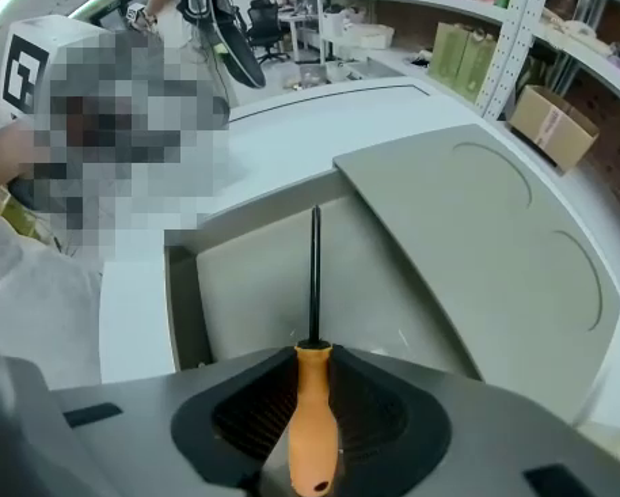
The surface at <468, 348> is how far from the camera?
~7.8 centimeters

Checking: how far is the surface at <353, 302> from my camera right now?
~13.9 centimeters

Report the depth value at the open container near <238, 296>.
~14.9 centimeters

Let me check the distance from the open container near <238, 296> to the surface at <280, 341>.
~4.7 centimeters

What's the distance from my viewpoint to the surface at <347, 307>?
~13.8 centimeters

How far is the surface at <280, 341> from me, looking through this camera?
~13.2 centimeters

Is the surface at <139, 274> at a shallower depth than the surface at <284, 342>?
nope

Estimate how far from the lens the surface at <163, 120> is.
~11.6 centimeters

